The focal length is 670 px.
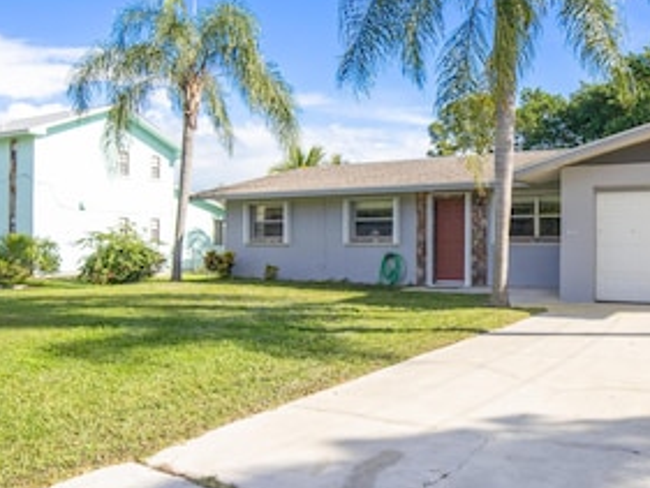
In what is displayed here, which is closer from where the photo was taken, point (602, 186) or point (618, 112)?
point (602, 186)

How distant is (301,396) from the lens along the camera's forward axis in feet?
19.1

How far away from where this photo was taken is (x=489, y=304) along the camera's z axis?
11.8m

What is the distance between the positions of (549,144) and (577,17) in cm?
2083

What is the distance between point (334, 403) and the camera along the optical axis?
5554 mm

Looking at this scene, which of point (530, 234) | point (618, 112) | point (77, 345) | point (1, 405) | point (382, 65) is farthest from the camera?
point (618, 112)

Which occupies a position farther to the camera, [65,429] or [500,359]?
[500,359]

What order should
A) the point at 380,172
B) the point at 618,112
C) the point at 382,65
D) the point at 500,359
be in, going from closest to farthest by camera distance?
1. the point at 500,359
2. the point at 382,65
3. the point at 380,172
4. the point at 618,112

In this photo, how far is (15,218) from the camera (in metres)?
23.9

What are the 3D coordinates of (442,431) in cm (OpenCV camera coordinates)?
(85, 133, 468)

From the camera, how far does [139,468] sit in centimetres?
425

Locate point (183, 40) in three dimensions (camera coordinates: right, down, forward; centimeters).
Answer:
(-369, -552, 1893)

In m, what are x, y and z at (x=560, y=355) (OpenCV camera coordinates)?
(2.67, 1.25, 7.25)

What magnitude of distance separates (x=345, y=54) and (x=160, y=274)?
1543 centimetres

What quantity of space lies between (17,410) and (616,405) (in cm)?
470

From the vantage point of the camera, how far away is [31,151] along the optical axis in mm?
23404

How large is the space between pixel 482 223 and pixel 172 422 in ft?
40.3

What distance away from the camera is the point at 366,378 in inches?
253

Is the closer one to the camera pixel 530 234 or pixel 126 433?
pixel 126 433

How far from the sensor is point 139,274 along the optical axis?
795 inches

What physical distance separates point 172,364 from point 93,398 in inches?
52.0

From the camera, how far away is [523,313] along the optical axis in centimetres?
1065

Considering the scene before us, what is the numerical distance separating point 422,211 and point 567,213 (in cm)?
488
